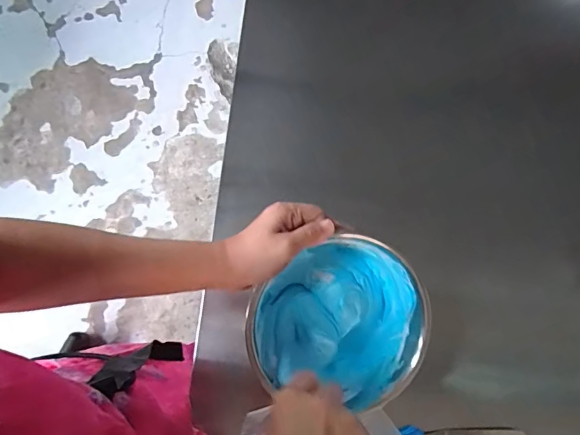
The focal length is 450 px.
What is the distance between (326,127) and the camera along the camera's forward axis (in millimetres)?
1679

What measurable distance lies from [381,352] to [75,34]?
4.840ft

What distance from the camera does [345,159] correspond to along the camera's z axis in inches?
67.42

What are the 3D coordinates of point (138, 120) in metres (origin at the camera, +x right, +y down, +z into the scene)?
(-0.460, -0.296, 1.400)

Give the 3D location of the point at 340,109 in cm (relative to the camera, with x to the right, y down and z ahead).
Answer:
(18.2, -39.0, 164.0)

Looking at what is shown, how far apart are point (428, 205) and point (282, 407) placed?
5.187 feet

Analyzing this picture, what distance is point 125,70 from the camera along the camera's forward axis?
1451 millimetres

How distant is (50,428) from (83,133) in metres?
1.32

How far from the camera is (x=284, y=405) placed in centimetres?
29.5

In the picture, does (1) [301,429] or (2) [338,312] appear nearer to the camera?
(1) [301,429]

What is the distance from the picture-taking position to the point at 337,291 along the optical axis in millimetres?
438

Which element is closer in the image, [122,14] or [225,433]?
[225,433]

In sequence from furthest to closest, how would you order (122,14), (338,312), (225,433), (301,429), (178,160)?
(122,14), (178,160), (225,433), (338,312), (301,429)

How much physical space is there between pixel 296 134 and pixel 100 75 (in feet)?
2.26

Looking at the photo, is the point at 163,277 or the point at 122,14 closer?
the point at 163,277

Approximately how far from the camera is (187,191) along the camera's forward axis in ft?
4.49

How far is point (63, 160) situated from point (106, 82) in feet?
0.92

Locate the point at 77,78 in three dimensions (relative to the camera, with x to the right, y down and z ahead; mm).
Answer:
(-657, -430, 1434)

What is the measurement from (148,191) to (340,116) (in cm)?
73.1

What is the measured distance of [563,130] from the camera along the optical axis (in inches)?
66.50

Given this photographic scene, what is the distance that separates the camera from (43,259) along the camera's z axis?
0.35 meters

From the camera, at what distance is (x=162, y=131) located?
1.40 metres

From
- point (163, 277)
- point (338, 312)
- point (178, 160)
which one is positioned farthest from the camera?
point (178, 160)
